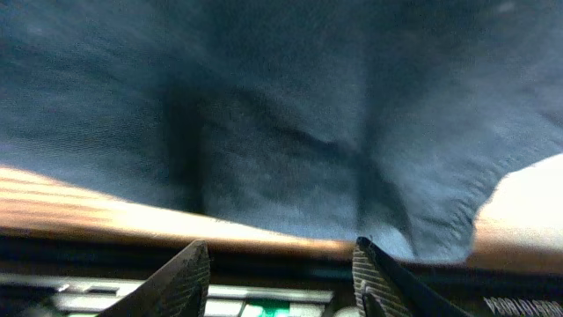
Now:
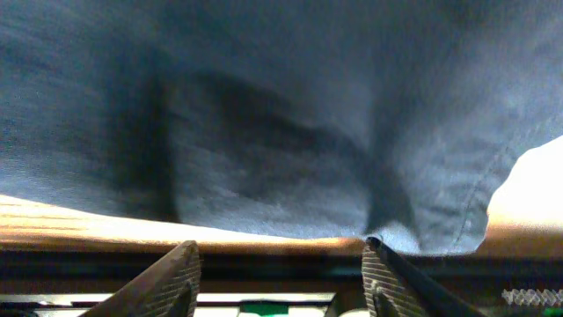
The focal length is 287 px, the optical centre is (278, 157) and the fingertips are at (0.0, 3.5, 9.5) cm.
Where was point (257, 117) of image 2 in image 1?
[282, 129]
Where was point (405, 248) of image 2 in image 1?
[401, 254]
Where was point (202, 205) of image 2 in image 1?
[230, 204]
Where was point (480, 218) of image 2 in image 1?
[468, 231]
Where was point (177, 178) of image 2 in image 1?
[210, 178]
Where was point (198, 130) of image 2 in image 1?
[233, 138]
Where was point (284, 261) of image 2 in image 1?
[287, 261]
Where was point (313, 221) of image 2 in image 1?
[323, 223]
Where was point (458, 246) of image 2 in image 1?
[448, 255]
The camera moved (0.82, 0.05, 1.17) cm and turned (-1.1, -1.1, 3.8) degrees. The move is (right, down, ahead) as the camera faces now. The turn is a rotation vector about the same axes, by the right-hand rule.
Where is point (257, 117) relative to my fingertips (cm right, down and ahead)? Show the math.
Match in image 1: (282, 129)
Lens distortion: small
With the camera's turn undone = (282, 129) rotated by (1.1, 1.1, -3.8) degrees = (285, 123)
Shift in x = 285 - 257 = 28 px
Pixels from centre = 285 - 278 = 7 px
Depth = (focal length × move right - pixels from centre × move ahead) / shift = (287 × 0.82 - 7 × 1.17) / 28 = (235.34 - 8.19) / 28 = 227.15 / 28 = 8.1 cm
Right of the camera = (x - centre x) × depth / focal length = (257 - 278) × 8.1 / 287 = -0.6 cm
Down from the camera = (y - centre y) × depth / focal length = (117 - 157) × 8.1 / 287 = -1.1 cm
From the fingertips = (right, down, depth) - fingertips = (-0.6, -1.1, 8.1) - (0.0, 3.5, 9.5) = (-0.6, -4.6, -1.4) cm
If I closed now, would that point be between the fingertips? no
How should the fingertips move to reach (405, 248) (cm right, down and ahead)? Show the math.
Match in image 1: (401, 254)
Lens distortion: small
With the camera's turn undone = (401, 254) rotated by (1.1, 1.1, -3.8) degrees = (413, 240)
Shift in x = 413 - 405 = 8 px, too small to triangulate
Depth by eye ≈ 10.3 cm
Right of the camera = (x - centre x) × depth / focal length = (405 - 278) × 10.3 / 287 = 4.6 cm
Down from the camera = (y - centre y) × depth / focal length = (248 - 157) × 10.3 / 287 = 3.3 cm
From the fingertips = (right, down, depth) - fingertips = (4.6, 3.3, 10.3) - (0.0, 3.5, 9.5) = (4.6, -0.2, 0.8) cm
If I closed now, would that point be between the fingertips? maybe
